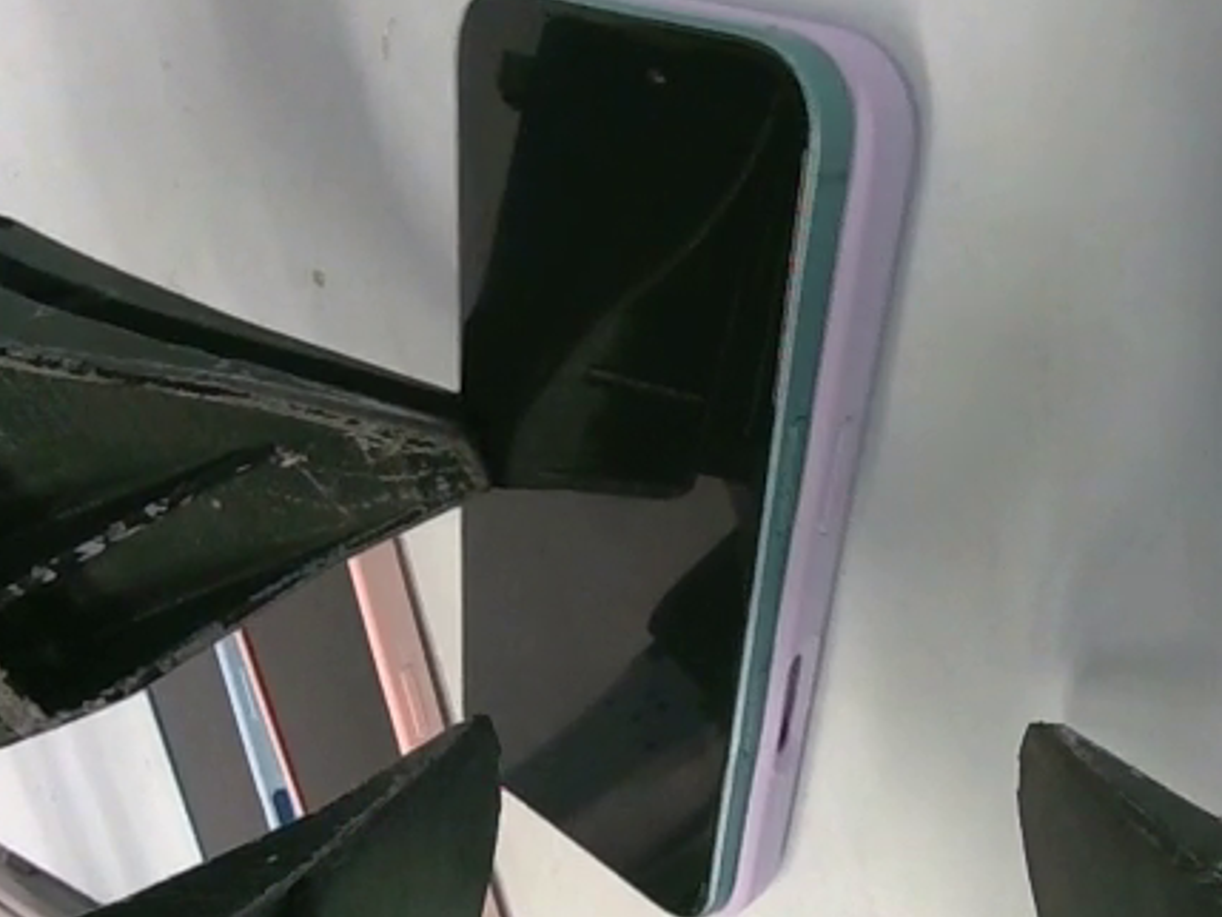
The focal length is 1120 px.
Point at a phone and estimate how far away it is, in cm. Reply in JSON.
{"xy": [687, 169], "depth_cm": 14.8}
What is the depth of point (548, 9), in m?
0.155
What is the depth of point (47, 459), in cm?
16.3
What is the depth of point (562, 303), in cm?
17.2
